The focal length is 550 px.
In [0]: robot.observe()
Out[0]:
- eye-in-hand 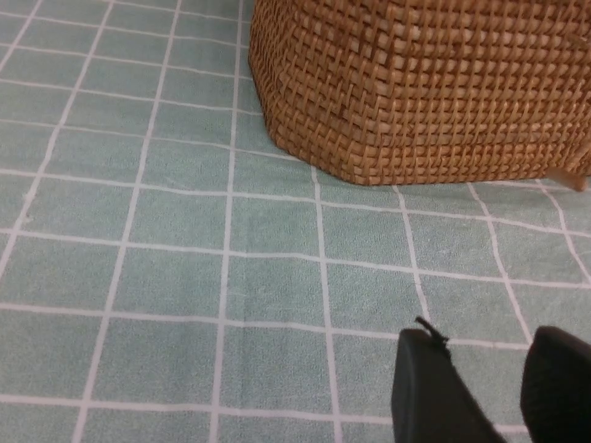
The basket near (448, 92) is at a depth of 28 cm.
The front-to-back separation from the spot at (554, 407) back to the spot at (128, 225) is 15 cm.
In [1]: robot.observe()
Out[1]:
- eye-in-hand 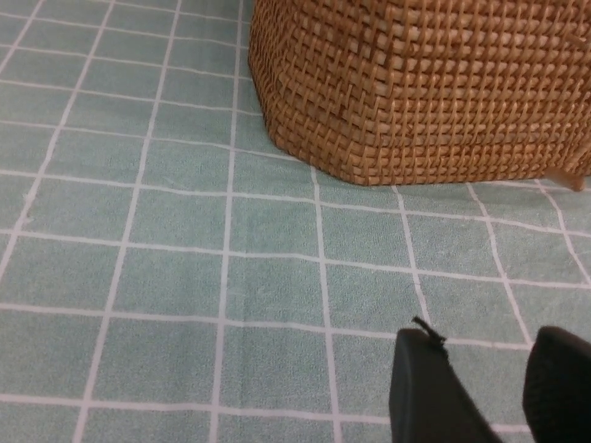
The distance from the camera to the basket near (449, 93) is 29 cm.
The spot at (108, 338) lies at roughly 22 cm from the camera.
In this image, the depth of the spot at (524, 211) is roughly 33 cm.
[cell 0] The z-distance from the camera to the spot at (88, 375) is 21 cm.
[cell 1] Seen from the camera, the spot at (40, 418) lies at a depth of 19 cm.
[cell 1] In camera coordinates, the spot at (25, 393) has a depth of 20 cm.
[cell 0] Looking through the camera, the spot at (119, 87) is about 34 cm away.
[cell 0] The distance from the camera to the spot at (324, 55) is 28 cm.
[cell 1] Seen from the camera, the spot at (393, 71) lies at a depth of 27 cm.
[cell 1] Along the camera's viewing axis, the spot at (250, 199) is 29 cm out.
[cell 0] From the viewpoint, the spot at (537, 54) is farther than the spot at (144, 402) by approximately 8 cm.
